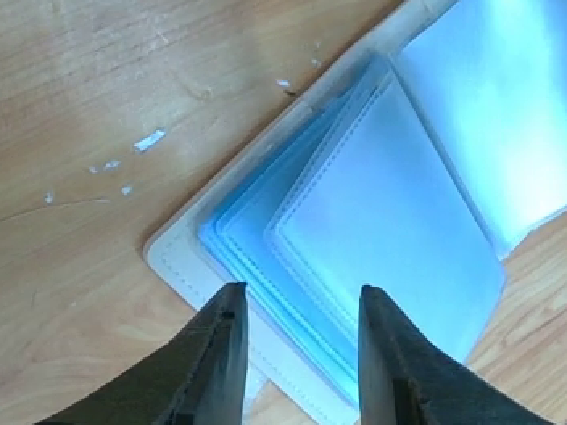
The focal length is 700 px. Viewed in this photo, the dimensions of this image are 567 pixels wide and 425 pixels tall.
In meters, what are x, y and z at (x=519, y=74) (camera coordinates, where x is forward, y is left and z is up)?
(0.209, -0.072, 0.042)

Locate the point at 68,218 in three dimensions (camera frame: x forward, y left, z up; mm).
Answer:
(164, 50, -1)

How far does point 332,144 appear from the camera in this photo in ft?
0.596

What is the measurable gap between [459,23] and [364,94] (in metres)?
0.037

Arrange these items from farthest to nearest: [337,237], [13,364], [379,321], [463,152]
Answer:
[463,152] > [337,237] > [13,364] > [379,321]

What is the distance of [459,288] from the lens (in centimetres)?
22.3

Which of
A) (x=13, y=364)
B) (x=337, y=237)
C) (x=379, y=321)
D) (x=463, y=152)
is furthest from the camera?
(x=463, y=152)

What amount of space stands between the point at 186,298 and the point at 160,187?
0.032 meters

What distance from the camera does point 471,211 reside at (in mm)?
223

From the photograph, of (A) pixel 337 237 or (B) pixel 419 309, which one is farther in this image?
(B) pixel 419 309

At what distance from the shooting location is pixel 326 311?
0.203 metres

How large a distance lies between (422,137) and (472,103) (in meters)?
0.024

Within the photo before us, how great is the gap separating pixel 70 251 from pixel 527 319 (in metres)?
0.184

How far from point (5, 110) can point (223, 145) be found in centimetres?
5.3

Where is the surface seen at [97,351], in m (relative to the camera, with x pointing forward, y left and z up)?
(0.180, 0.047, -0.036)

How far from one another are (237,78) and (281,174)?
0.087 ft

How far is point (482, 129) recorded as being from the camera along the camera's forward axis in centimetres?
21.5

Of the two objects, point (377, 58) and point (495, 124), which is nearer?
point (377, 58)

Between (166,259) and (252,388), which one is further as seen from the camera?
(252,388)

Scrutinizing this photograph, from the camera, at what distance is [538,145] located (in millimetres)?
221

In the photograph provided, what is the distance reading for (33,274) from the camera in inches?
6.47

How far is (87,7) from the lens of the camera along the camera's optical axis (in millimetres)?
151

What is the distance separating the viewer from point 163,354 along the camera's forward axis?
10.2cm
